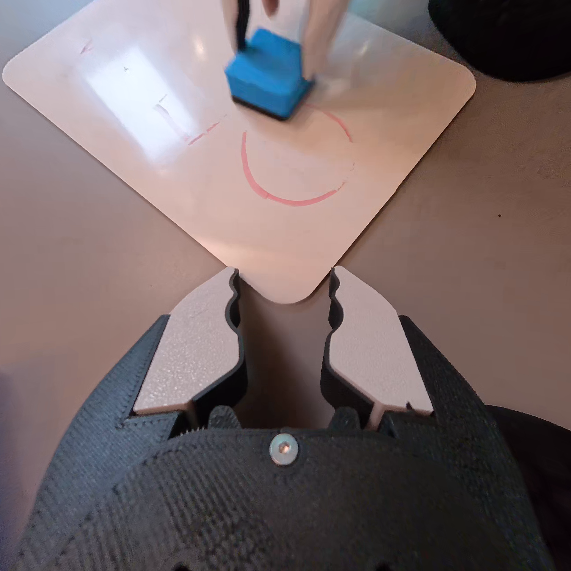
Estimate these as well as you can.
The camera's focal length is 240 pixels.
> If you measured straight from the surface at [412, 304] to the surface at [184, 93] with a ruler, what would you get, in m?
0.229 m
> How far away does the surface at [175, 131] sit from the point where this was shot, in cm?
17.9 cm
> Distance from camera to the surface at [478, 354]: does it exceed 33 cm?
no
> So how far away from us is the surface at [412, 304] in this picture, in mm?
140 mm
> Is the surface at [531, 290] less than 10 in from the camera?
yes
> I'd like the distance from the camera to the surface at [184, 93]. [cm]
18.8 cm
